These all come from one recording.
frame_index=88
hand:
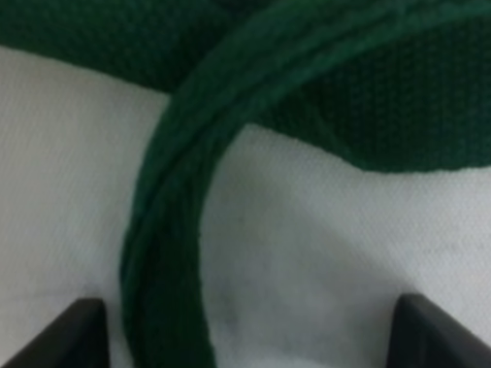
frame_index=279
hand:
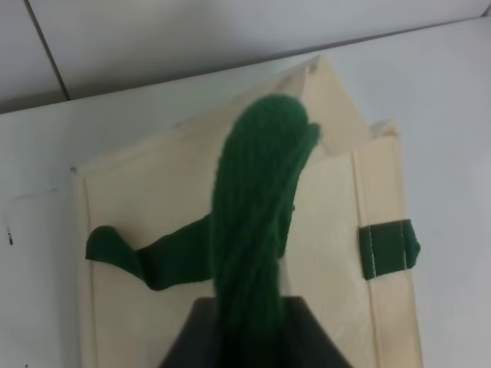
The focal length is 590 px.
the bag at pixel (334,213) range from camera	490 millimetres.
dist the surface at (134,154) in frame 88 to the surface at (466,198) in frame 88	65 millimetres.
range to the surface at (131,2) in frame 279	461 millimetres.
